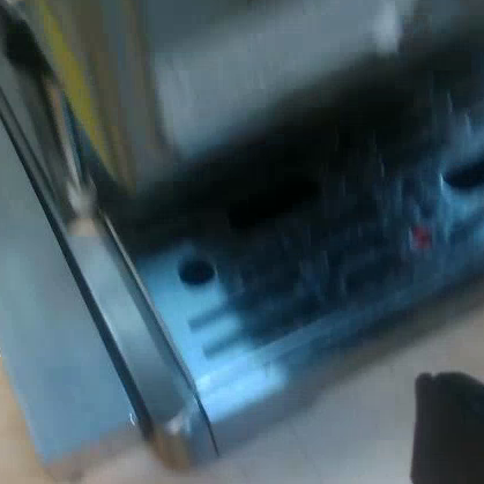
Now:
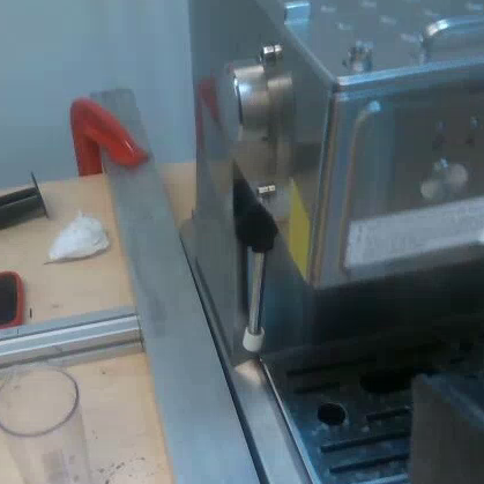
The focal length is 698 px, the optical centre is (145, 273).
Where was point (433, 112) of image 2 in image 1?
out of view
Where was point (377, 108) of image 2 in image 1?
out of view
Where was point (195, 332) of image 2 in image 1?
[9, 187]
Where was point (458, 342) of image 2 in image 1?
[339, 135]
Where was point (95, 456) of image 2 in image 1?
out of view
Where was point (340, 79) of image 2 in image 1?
out of view
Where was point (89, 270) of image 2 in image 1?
out of view
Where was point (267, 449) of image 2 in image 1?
[124, 338]
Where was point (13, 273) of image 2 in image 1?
out of view
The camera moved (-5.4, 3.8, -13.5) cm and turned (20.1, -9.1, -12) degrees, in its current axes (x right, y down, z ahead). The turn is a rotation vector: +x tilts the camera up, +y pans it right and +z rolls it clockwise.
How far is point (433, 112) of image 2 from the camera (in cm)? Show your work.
Match in image 1: out of view, so can't triangulate
Depth ≈ 27.2 cm
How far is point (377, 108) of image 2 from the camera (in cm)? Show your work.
Match in image 1: out of view, so can't triangulate
Depth ≈ 26.4 cm
